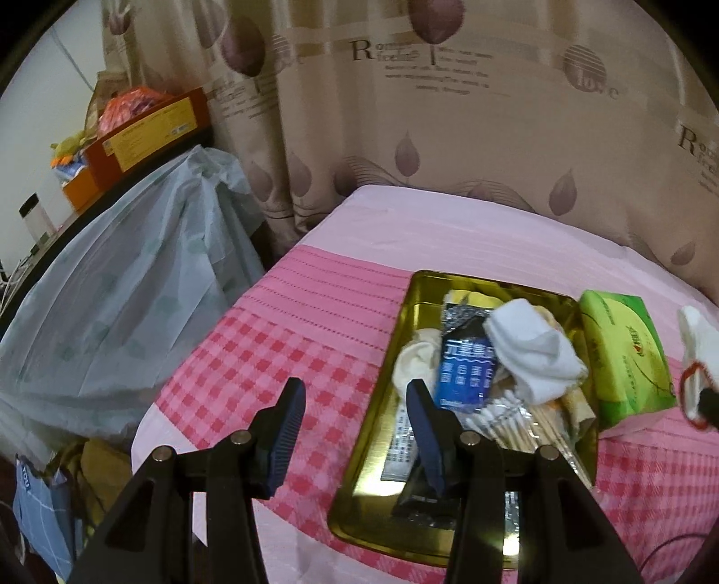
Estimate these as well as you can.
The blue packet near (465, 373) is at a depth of 18 centimeters.
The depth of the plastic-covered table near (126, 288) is 48 centimeters.
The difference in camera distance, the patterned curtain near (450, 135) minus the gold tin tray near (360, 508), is 20 centimeters.
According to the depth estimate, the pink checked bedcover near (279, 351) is 28 centimeters from the camera.
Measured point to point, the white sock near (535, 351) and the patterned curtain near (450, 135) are 38 centimeters apart.
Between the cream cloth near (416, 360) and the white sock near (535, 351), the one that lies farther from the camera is the cream cloth.
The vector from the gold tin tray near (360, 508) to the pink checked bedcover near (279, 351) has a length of 17 centimeters.
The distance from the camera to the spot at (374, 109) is 39 centimeters.
